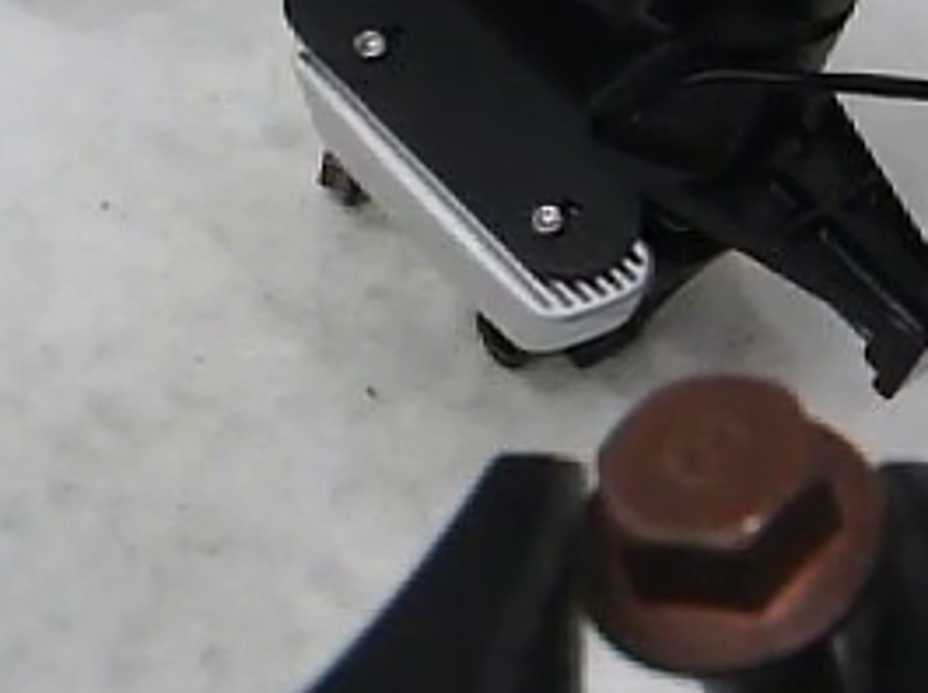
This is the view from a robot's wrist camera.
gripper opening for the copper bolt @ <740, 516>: 1.8cm
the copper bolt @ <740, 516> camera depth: 10.1cm
